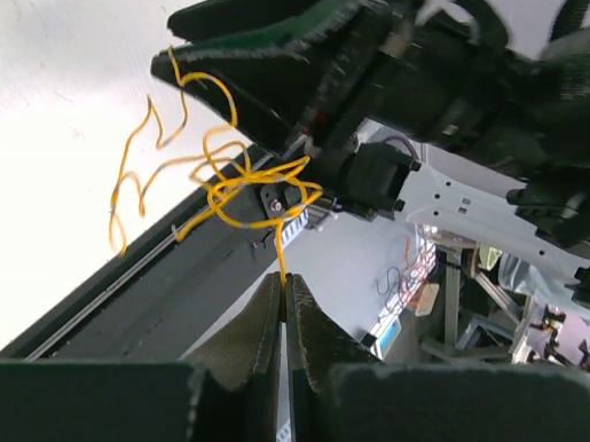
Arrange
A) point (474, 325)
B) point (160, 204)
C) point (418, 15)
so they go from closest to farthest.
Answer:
point (418, 15), point (160, 204), point (474, 325)

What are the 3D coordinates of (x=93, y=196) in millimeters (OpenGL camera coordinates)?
(-175, 21, -386)

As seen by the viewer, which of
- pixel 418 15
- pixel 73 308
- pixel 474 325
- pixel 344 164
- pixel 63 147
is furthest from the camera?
pixel 474 325

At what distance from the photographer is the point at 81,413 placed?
3.1cm

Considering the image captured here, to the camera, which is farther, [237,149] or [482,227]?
[237,149]

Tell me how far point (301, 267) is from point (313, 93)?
474 mm

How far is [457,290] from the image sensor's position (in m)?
3.567

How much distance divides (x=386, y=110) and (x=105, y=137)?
0.264 meters

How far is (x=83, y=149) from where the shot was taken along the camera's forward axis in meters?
0.366

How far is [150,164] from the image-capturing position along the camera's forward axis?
0.420 metres

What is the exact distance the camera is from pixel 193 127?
44.4cm

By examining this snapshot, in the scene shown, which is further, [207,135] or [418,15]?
[207,135]

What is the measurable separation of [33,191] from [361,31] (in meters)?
0.294

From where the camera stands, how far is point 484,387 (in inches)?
1.26

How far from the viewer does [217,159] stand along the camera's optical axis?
47.8cm

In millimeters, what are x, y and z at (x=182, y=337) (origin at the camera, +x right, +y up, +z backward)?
(-130, -134, -514)

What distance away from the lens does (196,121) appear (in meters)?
0.446

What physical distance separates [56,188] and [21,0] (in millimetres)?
136

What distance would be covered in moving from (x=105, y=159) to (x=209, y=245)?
160 millimetres

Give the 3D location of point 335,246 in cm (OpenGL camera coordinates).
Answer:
(6.3, -4.1, -71.7)

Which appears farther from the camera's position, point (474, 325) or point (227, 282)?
point (474, 325)

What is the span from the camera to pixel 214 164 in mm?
461

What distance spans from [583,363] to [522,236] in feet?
12.492
